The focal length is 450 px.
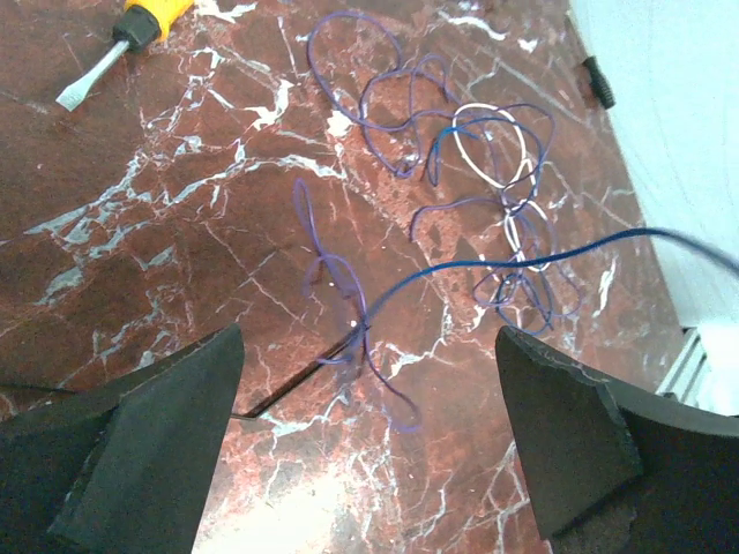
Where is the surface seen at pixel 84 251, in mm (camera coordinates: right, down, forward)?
(-109, -10, 170)

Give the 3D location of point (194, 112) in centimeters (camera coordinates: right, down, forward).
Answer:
(-8.4, -7.9, 21.3)

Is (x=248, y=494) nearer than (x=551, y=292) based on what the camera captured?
Yes

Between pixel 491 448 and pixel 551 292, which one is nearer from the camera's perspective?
pixel 491 448

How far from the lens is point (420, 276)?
11.55 inches

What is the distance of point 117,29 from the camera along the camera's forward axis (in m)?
0.184

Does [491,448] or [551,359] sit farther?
[491,448]

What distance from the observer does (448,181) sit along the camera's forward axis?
0.338 m

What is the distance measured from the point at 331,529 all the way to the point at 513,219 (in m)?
0.277

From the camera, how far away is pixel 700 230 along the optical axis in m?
0.647

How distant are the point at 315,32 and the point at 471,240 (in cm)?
17.7

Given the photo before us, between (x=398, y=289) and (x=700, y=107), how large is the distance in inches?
23.62

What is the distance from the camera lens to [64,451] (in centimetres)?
6.3

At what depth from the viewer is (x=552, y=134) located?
1.599 feet

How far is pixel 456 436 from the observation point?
0.281m

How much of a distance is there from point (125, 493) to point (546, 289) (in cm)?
37.9

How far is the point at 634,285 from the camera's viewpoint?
0.547 metres
